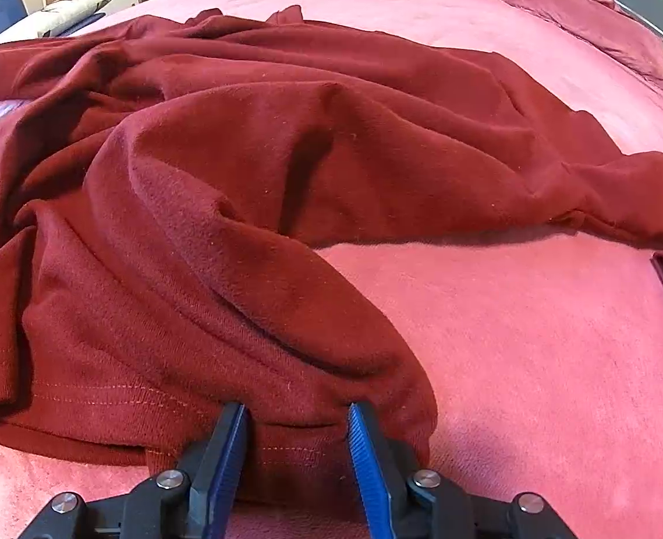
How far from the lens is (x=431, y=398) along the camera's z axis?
0.346ft

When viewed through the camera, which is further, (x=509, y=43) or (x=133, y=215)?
(x=509, y=43)

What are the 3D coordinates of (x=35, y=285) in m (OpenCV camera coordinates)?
(-0.123, 0.002, 0.113)

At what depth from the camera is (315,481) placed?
92 mm

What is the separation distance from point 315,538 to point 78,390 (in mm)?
94

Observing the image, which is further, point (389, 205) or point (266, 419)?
point (389, 205)

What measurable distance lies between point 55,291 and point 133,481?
0.08 meters

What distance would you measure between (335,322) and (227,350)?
1.33 inches

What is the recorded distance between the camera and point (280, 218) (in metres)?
0.14

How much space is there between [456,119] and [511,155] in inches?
1.38

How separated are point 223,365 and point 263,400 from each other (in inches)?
0.64

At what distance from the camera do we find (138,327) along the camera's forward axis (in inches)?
4.01

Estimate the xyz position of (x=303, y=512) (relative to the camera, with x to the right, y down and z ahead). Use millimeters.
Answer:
(-7, 73, 90)

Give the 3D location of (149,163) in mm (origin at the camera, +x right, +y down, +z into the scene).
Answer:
(-61, -38, 109)

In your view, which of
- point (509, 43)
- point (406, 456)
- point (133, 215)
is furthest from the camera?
point (509, 43)

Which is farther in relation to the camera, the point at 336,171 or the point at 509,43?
the point at 509,43

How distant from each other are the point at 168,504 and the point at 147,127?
12.1cm

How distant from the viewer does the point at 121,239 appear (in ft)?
0.37

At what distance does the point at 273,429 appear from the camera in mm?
97

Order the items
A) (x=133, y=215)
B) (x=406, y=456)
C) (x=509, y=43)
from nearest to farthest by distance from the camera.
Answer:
(x=406, y=456) < (x=133, y=215) < (x=509, y=43)

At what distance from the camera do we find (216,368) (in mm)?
100

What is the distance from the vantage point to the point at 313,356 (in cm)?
10.0

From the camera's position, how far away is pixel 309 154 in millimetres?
135
